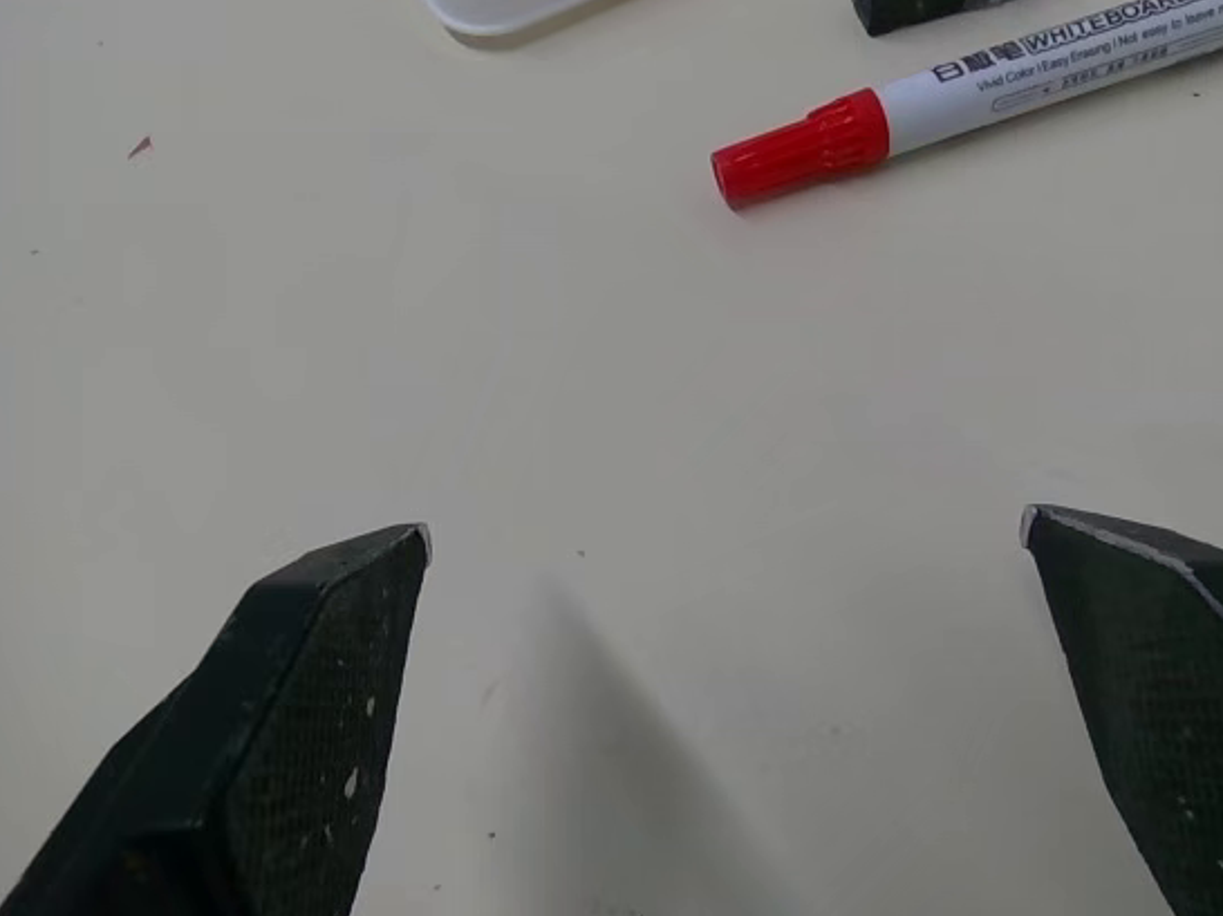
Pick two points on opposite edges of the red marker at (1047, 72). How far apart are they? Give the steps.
Physical size ≈ 1.3 cm
Edge pixels: (1035, 34), (1058, 102)
Apparent size = √((1058 − 1035)² + (102 − 34)²) = 72 px
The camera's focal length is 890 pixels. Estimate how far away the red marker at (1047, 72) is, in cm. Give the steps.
Depth = focal length × physical size ÷ apparent size = 890 × 1.3 ÷ 72 = 16.1 cm
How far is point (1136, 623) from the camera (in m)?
0.079
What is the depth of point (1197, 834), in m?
0.071
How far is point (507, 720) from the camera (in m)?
0.123
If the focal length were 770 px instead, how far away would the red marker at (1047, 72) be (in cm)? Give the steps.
Depth = focal length × physical size ÷ apparent size = 770 × 1.3 ÷ 72 = 13.9 cm
